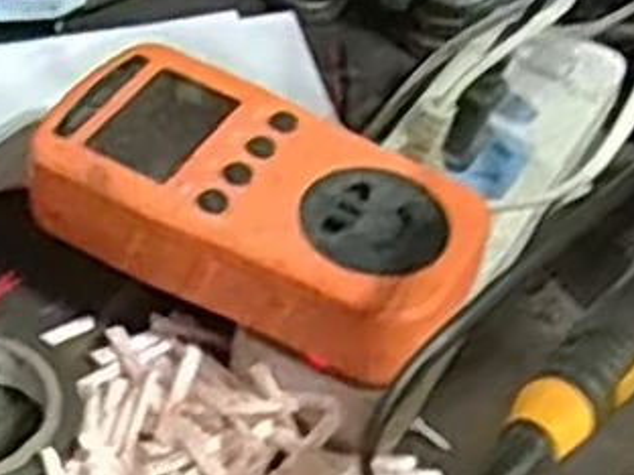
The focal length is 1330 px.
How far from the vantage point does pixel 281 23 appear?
0.52 meters

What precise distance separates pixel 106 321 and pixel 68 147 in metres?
0.06

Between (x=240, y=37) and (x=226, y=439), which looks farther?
(x=240, y=37)

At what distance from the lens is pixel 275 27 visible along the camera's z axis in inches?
20.45

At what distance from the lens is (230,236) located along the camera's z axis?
364 mm

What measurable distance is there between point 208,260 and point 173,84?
67mm

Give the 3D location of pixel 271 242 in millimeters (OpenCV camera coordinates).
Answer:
(-13, 1, 364)

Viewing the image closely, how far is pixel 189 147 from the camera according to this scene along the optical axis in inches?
15.25

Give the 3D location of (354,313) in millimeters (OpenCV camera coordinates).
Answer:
(10, 20, 355)

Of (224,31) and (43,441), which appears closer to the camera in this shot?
(43,441)

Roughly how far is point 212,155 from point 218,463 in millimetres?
89

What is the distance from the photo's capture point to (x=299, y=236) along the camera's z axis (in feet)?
1.20

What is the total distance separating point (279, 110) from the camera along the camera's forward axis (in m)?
0.40

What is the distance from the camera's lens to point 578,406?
288 millimetres

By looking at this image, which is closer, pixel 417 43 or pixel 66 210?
pixel 66 210

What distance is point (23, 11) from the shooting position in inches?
19.61

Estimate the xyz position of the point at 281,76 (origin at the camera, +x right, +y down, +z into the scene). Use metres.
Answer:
(-0.014, -0.062, 0.509)

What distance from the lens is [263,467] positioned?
38.2 centimetres

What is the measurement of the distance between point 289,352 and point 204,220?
0.05 metres

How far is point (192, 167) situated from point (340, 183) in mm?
43

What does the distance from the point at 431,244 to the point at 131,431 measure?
10.2 cm
